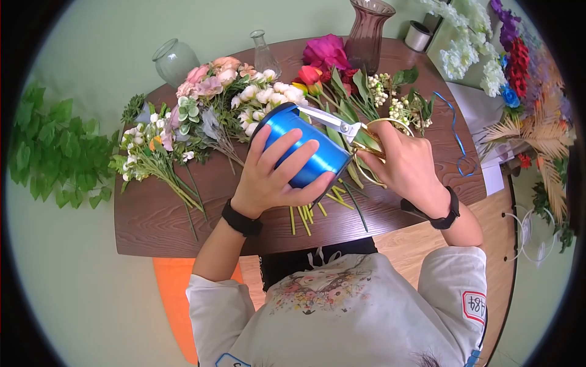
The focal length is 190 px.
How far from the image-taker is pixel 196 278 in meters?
0.258

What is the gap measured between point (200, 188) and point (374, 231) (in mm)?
396

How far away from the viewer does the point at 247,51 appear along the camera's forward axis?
0.478 metres

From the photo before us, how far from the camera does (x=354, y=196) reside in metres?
0.364

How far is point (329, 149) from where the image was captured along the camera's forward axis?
0.206 meters

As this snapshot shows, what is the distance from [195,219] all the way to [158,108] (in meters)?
0.435

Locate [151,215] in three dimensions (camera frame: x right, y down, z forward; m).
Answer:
(-0.392, 0.076, 0.400)

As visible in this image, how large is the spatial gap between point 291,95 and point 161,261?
1.005 m

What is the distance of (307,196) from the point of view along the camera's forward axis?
0.176 meters

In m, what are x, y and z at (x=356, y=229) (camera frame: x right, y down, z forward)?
(0.122, 0.082, 0.353)

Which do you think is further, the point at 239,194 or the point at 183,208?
the point at 183,208

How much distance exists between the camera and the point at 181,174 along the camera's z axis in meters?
0.410

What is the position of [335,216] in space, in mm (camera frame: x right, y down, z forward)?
(79, 56, 360)

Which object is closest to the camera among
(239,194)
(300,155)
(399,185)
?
(300,155)

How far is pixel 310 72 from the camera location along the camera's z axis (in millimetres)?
346

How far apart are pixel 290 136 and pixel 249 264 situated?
1.087 metres

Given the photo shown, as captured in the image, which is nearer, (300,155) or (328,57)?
(300,155)

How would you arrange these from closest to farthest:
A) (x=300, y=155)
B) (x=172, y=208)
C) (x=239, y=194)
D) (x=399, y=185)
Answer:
1. (x=300, y=155)
2. (x=399, y=185)
3. (x=239, y=194)
4. (x=172, y=208)

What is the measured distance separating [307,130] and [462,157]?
46.2cm

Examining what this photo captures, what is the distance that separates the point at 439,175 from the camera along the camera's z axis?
0.354 metres

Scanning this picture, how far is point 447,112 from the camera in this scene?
1.237ft

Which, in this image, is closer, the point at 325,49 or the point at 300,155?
the point at 300,155

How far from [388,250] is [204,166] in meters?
1.103
